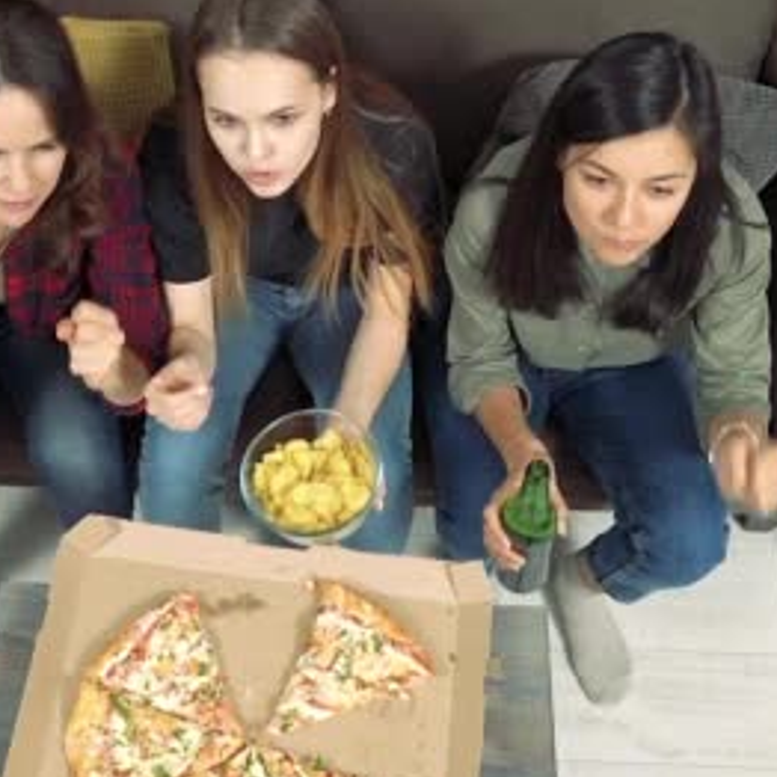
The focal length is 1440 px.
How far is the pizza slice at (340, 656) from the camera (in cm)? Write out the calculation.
Edges: (330, 580), (278, 733)
Actual span: about 16.2 cm
Span in pixels = sqrt((330 - 278)^2 + (733 - 580)^2) = 162 px
Depth = focal length * actual span / span in pixels = 1440 * 16.2 / 162 = 144.0 cm
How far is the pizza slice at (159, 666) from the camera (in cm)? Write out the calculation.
Edges: (85, 678), (225, 679)
Actual span: about 14.1 cm
Span in pixels = sqrt((225 - 85)^2 + (679 - 678)^2) = 140 px
Depth = focal length * actual span / span in pixels = 1440 * 14.1 / 140 = 145.0 cm
